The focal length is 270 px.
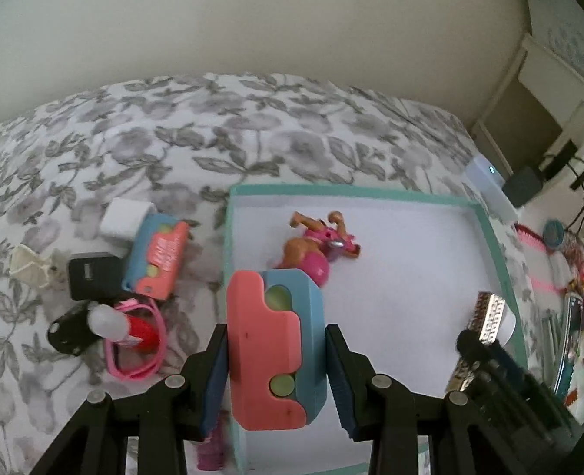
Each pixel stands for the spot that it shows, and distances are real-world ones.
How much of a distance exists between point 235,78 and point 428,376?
0.480 metres

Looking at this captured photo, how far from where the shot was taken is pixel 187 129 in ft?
0.976

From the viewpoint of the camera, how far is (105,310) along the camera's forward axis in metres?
0.119

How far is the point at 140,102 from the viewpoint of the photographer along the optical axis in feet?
1.089

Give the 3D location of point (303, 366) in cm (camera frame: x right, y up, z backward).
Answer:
(0.5, -5.2, -9.9)

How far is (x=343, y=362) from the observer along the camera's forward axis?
85mm

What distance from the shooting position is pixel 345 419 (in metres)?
0.068

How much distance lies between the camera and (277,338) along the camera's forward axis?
10.2 centimetres

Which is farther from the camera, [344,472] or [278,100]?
[278,100]

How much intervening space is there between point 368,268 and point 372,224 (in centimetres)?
4.9

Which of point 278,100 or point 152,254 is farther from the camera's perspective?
point 278,100

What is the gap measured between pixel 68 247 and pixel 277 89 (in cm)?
35.9

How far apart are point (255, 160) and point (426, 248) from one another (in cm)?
20.6

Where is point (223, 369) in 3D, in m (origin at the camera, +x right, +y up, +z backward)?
(-0.026, -0.051, -0.092)

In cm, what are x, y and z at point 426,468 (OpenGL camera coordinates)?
(12.7, -20.0, -14.8)

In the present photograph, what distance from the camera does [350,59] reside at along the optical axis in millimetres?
410

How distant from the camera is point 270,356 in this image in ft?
0.325

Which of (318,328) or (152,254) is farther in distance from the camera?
(152,254)

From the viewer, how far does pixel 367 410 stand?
65 millimetres

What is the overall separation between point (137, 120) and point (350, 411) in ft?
1.313

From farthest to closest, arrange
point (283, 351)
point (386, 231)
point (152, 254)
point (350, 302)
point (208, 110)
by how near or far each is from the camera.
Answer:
1. point (208, 110)
2. point (386, 231)
3. point (350, 302)
4. point (152, 254)
5. point (283, 351)

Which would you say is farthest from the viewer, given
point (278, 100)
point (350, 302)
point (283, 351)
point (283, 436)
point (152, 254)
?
point (278, 100)
